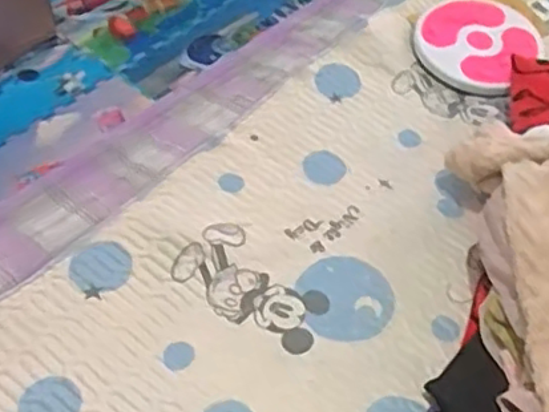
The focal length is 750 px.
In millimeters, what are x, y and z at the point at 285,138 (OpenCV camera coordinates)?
(19, -118, 1321)

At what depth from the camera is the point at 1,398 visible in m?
1.003

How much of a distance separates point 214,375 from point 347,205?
360 millimetres

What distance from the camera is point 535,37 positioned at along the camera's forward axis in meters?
1.447

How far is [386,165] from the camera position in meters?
1.273

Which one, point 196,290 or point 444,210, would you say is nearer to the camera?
point 196,290

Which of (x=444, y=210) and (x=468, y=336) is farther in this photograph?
(x=444, y=210)

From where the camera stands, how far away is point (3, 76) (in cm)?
193.7

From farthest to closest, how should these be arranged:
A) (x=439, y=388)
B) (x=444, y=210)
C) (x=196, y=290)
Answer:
(x=444, y=210), (x=196, y=290), (x=439, y=388)

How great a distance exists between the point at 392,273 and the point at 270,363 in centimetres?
24.0

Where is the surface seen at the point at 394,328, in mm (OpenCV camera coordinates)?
(175, 179, 1086)

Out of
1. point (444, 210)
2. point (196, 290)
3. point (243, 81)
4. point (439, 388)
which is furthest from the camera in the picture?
point (243, 81)

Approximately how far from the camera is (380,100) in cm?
135.6

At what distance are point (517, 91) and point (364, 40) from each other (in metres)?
0.304

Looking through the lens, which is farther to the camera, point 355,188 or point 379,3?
point 379,3

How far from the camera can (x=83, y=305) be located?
1.090m

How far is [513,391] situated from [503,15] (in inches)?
33.24

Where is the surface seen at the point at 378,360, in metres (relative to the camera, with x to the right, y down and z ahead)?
(0.146, 0.218, 1.052)

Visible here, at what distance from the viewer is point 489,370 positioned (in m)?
0.995

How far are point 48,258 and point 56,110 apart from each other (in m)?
0.860

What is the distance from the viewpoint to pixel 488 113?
1347 millimetres

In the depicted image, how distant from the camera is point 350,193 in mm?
1241

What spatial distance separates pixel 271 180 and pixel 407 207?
0.231 meters
